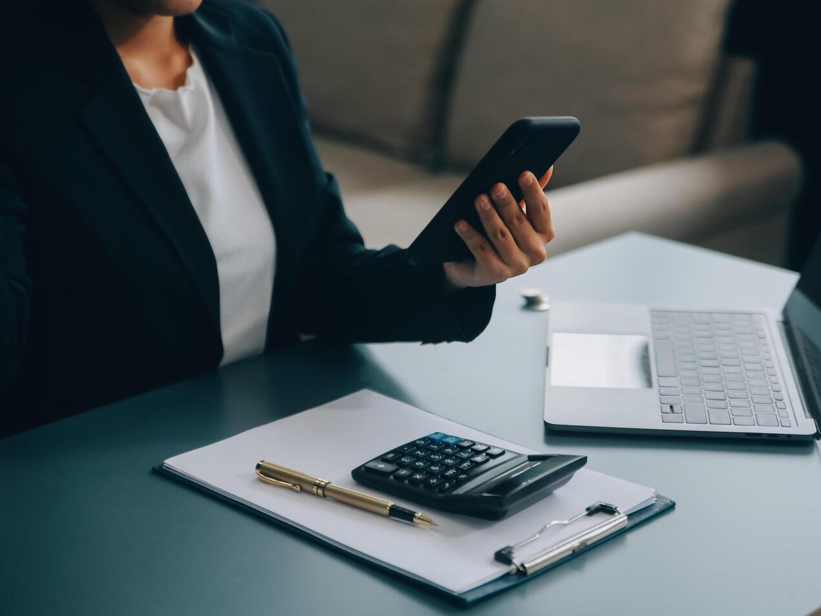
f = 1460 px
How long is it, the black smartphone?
6.3 inches
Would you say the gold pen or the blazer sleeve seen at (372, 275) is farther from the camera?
the blazer sleeve
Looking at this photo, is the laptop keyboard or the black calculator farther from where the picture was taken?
the laptop keyboard
